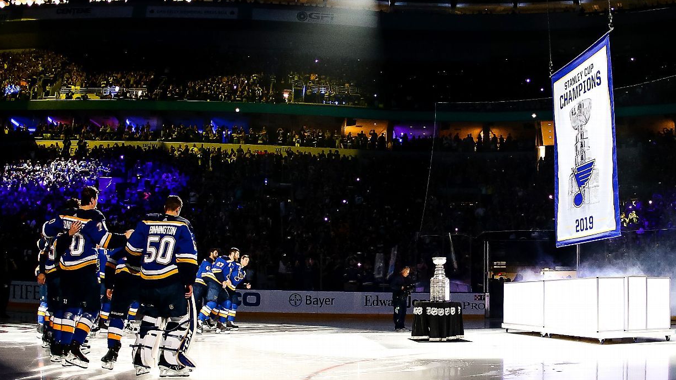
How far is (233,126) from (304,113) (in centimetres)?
372

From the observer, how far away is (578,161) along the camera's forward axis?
13101 millimetres

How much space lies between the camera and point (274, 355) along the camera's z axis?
34.9 ft

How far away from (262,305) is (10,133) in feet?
56.2

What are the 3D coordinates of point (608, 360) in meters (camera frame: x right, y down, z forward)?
(3.66, 2.30, 9.71)

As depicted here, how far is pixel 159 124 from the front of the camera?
118ft

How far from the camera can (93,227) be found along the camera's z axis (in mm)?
8864

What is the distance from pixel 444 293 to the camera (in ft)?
45.1

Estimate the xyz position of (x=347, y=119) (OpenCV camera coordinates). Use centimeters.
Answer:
(48, -362, 3680)

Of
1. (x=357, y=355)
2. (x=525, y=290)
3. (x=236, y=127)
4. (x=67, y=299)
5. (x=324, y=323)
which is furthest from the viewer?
(x=236, y=127)

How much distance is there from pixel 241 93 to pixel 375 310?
1518cm

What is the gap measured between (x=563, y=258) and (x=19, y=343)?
541 inches

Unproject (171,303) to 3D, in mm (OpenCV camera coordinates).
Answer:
(-1823, 1246, 7930)

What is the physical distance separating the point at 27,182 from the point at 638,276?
2449 cm

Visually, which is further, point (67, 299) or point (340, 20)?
point (340, 20)

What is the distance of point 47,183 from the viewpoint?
2912cm

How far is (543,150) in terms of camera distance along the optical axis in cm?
1604

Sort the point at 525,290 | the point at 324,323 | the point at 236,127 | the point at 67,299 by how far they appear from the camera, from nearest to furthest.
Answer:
the point at 67,299
the point at 525,290
the point at 324,323
the point at 236,127

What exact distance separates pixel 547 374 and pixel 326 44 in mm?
30407

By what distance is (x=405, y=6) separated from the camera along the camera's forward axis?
37542mm

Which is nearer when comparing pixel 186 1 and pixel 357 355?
pixel 357 355

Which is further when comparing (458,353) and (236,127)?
(236,127)

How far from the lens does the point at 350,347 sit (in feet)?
39.5
